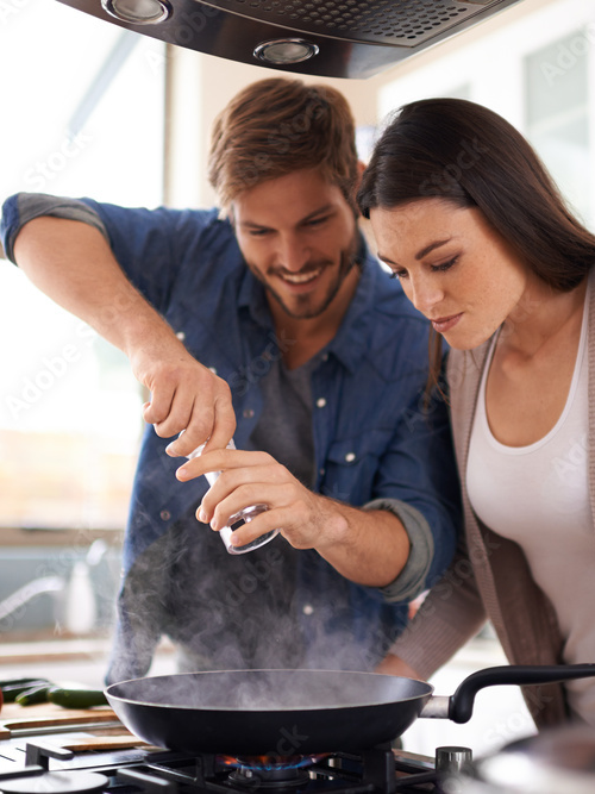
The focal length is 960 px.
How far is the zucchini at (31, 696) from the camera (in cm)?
135.8
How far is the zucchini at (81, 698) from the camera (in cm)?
128.4
